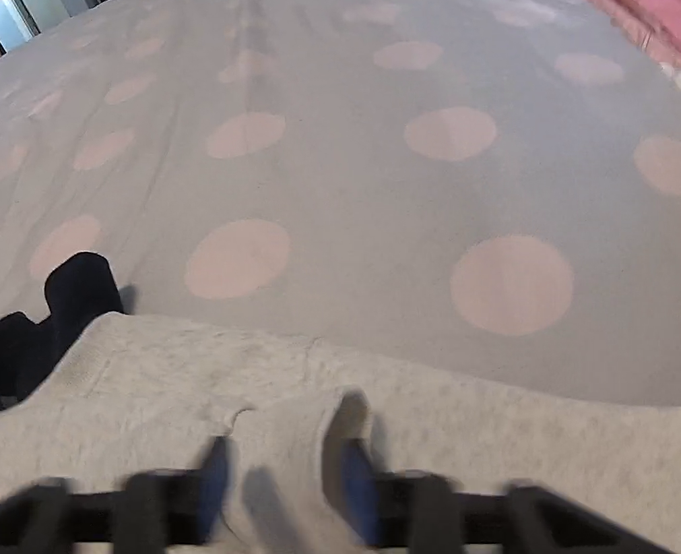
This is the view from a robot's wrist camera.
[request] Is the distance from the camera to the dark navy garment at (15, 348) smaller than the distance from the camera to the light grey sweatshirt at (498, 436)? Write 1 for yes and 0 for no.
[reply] 0
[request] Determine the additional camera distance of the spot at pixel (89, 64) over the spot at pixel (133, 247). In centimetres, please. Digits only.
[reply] 34.8
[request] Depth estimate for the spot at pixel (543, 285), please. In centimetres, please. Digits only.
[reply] 27.2
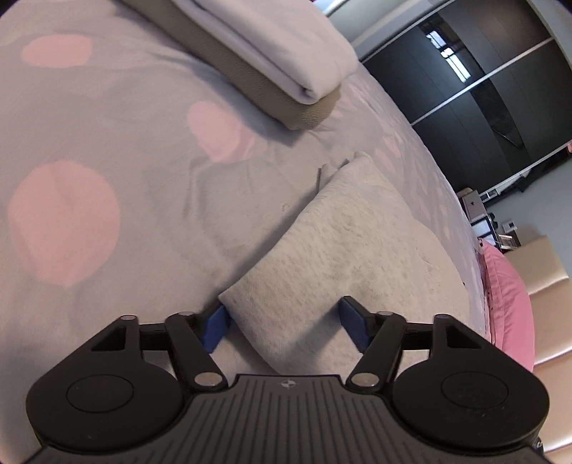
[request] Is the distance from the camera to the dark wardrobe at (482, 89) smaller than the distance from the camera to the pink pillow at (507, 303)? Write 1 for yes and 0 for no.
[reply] 0
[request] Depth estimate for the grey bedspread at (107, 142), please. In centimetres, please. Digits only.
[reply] 13.9
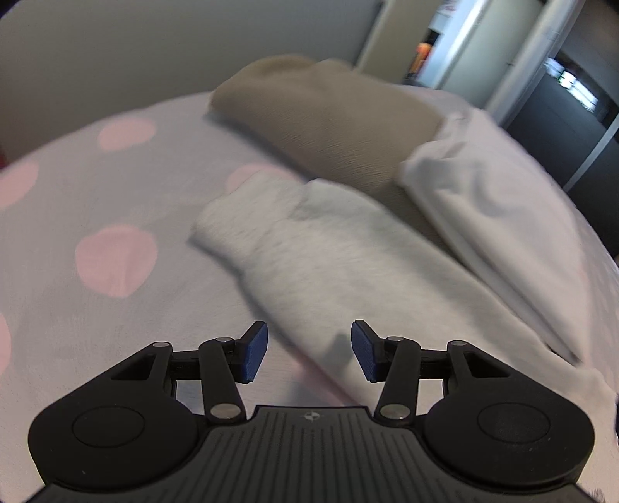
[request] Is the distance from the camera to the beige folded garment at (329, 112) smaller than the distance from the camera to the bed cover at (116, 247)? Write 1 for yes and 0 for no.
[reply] 0
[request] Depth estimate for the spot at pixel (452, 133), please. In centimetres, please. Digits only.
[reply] 29.1
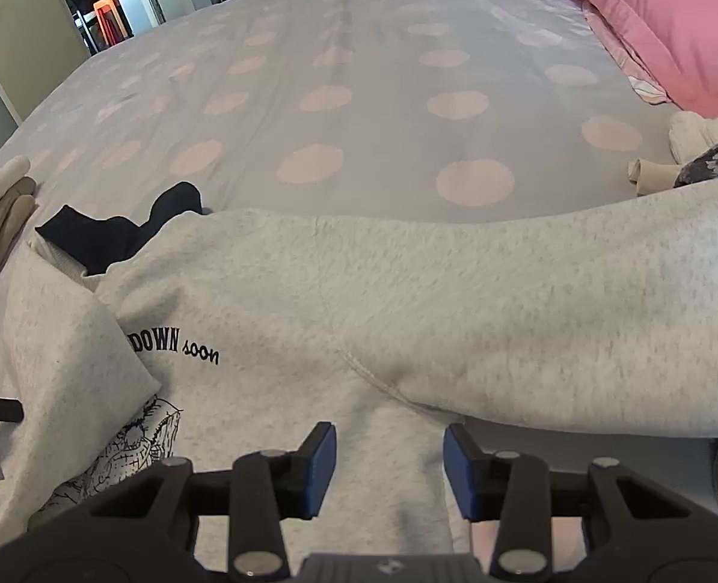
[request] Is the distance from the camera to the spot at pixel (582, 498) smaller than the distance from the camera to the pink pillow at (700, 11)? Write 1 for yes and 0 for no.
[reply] 1
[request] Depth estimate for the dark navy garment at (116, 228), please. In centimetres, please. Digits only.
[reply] 40.6
